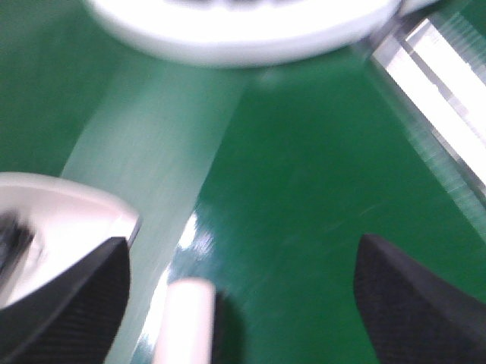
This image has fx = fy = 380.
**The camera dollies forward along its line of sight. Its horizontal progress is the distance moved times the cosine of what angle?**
61°

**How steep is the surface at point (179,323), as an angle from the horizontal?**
6°

